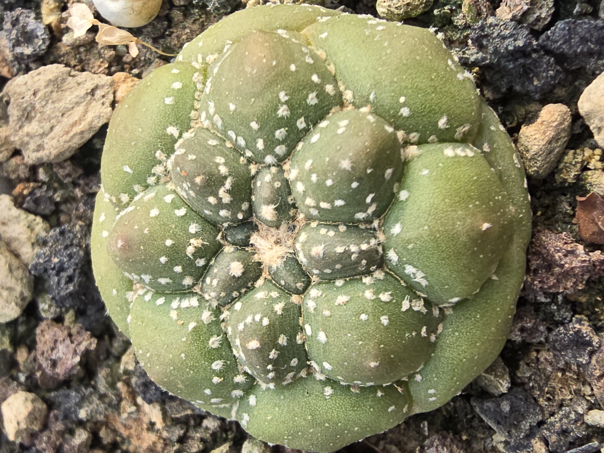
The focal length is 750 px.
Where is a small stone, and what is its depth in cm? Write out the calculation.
Pixel: (545, 139)
Edges: (530, 174), (560, 104)
Size in the image = √((560 − 530)² + (174 − 104)²) = 76 px
Physical size ≈ 1.3 cm
Depth = focal length × physical size / size in the image = 750 × 1.3 / 76 = 12.8 cm
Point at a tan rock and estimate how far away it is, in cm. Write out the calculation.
Pixel: (57, 110)
Edges: (11, 135), (112, 81)
Size in the image = √((112 − 11)² + (135 − 81)²) = 115 px
Physical size ≈ 2.4 cm
Depth = focal length × physical size / size in the image = 750 × 2.4 / 115 = 15.7 cm
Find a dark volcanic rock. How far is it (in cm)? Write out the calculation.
Pixel: (71, 275)
Edges: (54, 228), (93, 334)
Size in the image = √((93 − 54)² + (334 − 228)²) = 113 px
Physical size ≈ 2.4 cm
Depth = focal length × physical size / size in the image = 750 × 2.4 / 113 = 15.9 cm
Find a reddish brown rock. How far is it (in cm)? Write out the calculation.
Pixel: (61, 348)
Edges: (42, 370), (81, 326)
Size in the image = √((81 − 42)² + (370 − 326)²) = 59 px
Physical size ≈ 1.2 cm
Depth = focal length × physical size / size in the image = 750 × 1.2 / 59 = 15.3 cm
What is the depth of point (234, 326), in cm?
11.8
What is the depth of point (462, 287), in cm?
11.2
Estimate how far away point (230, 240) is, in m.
0.119
